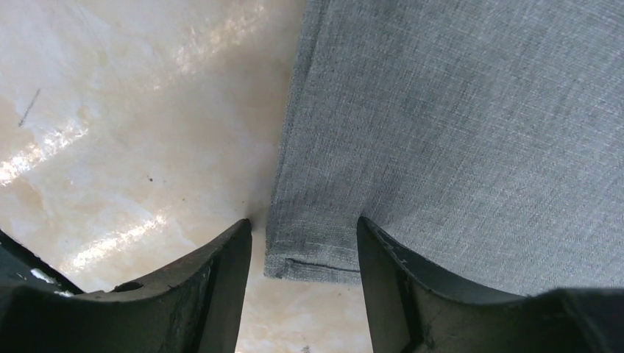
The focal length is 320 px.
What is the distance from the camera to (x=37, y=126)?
0.399 ft

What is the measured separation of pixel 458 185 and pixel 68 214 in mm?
178

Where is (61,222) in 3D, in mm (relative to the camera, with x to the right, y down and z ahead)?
(-116, 20, 145)

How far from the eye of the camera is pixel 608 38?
11.4cm

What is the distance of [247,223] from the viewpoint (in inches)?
5.16

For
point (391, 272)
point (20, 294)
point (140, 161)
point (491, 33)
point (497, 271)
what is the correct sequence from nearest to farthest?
1. point (20, 294)
2. point (391, 272)
3. point (491, 33)
4. point (140, 161)
5. point (497, 271)

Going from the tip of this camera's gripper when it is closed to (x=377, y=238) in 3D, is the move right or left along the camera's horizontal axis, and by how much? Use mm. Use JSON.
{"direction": "right", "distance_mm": 27}

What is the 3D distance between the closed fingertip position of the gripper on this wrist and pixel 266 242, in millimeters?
22

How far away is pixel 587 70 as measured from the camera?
0.120 metres

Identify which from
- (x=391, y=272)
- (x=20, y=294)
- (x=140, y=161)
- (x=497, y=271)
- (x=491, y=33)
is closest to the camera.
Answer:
(x=20, y=294)

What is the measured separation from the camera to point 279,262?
6.28 inches

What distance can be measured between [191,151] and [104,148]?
1.38 inches

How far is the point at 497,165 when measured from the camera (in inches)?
5.48

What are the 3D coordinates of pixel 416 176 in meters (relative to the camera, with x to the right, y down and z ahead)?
(0.046, -0.001, 0.140)

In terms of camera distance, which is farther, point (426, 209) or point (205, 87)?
point (426, 209)

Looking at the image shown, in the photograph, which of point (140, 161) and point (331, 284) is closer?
point (140, 161)

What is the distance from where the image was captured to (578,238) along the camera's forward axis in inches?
6.45

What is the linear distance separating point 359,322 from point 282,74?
15.1cm

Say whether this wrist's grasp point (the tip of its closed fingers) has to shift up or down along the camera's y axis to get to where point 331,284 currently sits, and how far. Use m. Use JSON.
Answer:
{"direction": "down", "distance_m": 0.038}

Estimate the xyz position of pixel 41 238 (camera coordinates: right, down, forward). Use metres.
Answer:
(-0.128, 0.028, 0.149)

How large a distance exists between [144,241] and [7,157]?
63 millimetres

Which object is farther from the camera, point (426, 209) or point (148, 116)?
point (426, 209)

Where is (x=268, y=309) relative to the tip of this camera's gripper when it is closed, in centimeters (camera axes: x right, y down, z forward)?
(-2.1, 5.5, 3.3)

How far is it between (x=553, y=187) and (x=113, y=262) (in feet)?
0.709

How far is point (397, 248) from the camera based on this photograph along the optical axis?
0.103m

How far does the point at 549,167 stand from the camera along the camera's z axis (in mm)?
141

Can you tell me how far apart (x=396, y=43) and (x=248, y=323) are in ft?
0.552
